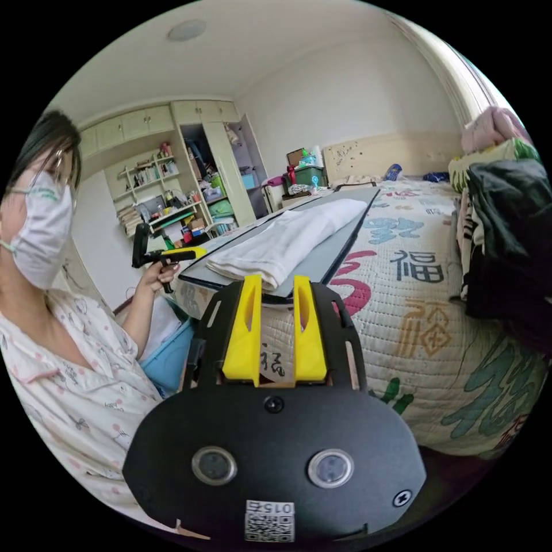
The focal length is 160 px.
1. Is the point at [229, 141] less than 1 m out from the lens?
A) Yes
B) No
B) No
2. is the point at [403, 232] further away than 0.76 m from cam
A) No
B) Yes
A) No
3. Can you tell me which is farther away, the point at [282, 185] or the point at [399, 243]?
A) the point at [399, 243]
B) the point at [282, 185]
B) the point at [282, 185]
